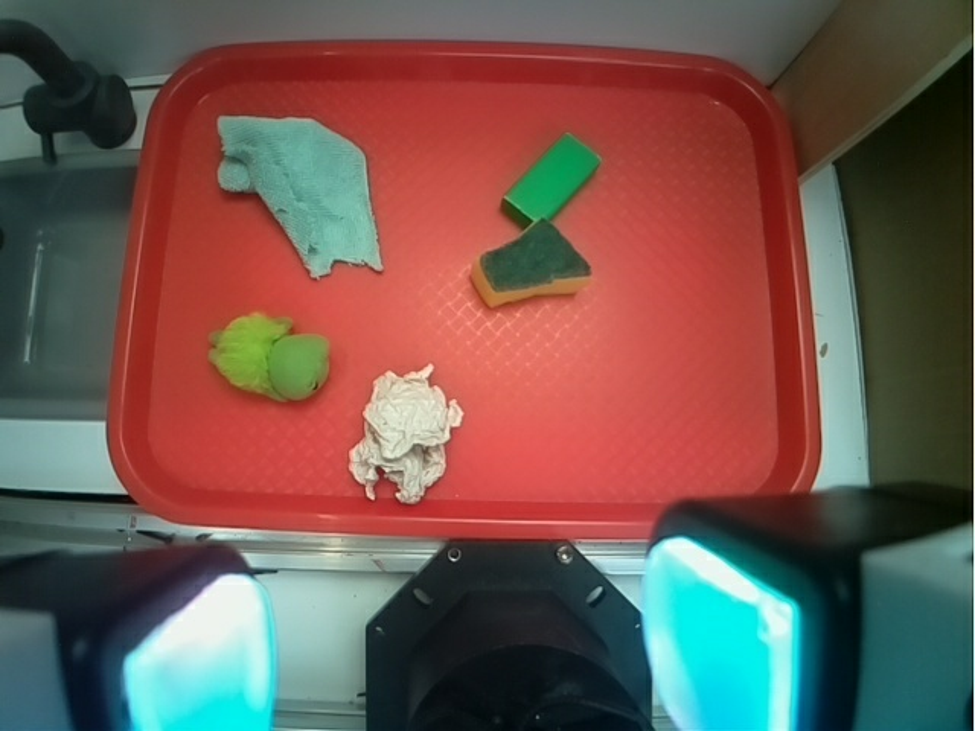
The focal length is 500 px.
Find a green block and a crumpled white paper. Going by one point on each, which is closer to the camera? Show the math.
Green block: pixel (550, 177), depth ≈ 28.6 cm
Crumpled white paper: pixel (404, 433), depth ≈ 25.2 cm
Depths: 25.2 < 28.6
Closer: crumpled white paper
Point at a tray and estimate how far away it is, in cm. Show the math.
Pixel: (671, 443)
Opposite edges: (122, 286), (809, 294)
Apparent span = √((809 − 122)² + (294 − 286)²) = 687 px
Actual span ≈ 39.7 cm
Depth = focal length × actual span / apparent span = 500 × 39.7 / 687 = 28.9 cm
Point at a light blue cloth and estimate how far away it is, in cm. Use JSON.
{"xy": [303, 186], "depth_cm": 28.7}
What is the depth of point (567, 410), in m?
0.281
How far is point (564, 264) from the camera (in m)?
0.271
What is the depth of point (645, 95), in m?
0.306
